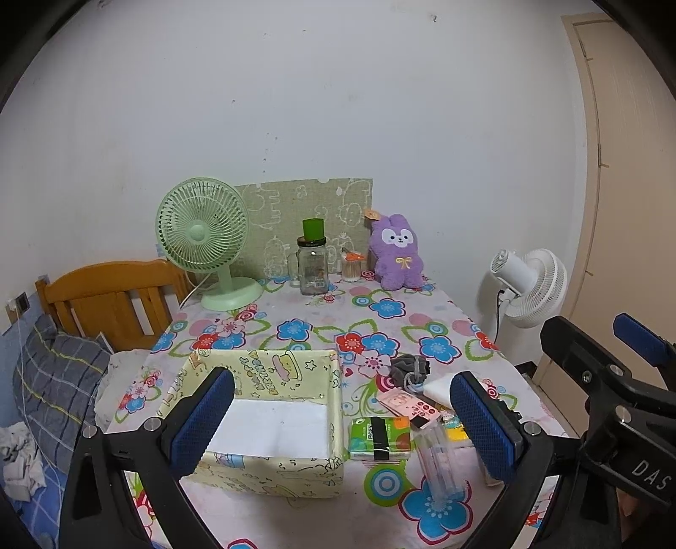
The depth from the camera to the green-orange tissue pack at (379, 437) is 27.5 cm.
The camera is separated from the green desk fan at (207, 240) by 48.0 cm.
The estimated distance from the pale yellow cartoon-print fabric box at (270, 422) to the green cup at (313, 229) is 44.1 cm.
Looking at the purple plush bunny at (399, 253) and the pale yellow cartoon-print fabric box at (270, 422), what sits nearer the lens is the pale yellow cartoon-print fabric box.
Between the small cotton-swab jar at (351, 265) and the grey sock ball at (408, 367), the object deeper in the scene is the small cotton-swab jar.
